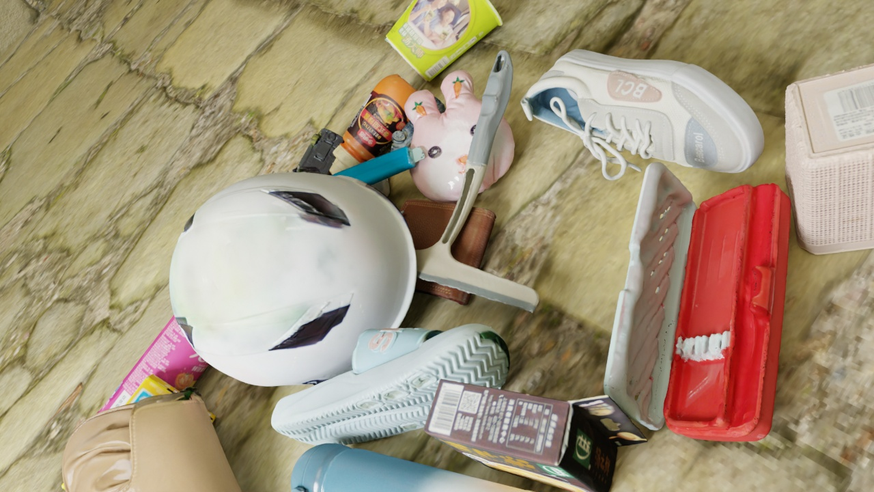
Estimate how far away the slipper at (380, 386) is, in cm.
56.0
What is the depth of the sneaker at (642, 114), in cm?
58.0
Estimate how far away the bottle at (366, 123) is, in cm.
79.1
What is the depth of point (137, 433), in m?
0.660
